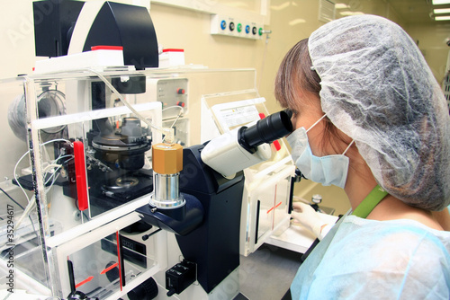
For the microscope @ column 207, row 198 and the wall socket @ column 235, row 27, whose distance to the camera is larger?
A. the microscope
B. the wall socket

B. the wall socket

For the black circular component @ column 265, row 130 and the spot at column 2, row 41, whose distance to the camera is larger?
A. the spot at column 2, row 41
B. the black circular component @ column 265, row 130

A. the spot at column 2, row 41

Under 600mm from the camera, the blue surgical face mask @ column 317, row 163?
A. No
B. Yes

A. No

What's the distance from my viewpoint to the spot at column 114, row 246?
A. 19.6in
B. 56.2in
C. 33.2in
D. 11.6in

C. 33.2in

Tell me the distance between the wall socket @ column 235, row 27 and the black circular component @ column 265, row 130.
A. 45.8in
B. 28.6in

A. 45.8in

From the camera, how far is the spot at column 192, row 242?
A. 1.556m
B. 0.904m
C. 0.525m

B. 0.904m

